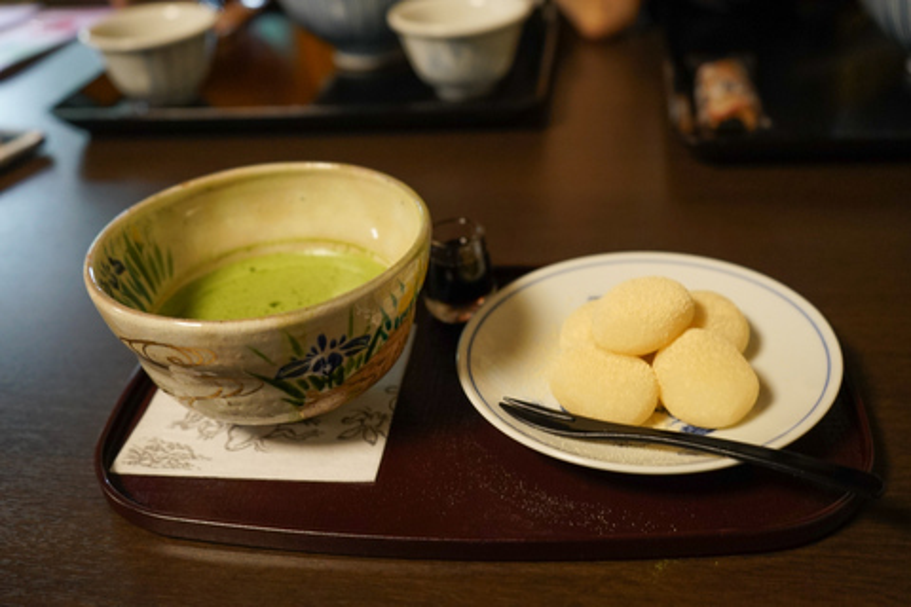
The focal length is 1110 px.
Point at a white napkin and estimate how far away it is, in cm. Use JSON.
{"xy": [266, 446], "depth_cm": 41.4}
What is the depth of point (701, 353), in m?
0.400
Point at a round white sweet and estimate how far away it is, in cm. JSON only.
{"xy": [604, 386], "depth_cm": 40.0}
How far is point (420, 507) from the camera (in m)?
0.383
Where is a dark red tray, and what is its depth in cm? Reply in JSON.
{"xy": [488, 486], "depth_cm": 38.9}
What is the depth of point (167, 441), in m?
0.421
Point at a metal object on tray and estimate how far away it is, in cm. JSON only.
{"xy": [699, 442], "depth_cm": 37.4}
